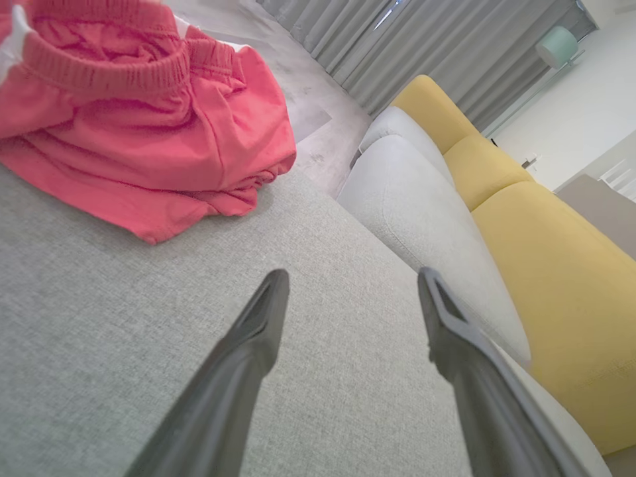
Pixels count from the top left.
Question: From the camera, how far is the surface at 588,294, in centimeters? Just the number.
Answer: 77.2

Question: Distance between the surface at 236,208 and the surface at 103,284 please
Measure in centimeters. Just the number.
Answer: 10.0

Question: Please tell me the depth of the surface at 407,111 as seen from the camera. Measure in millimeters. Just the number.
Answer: 2662

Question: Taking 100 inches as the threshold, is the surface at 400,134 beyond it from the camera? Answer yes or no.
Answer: No

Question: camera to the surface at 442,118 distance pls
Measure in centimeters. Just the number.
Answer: 258.4

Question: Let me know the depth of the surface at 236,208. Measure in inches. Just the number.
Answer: 9.6

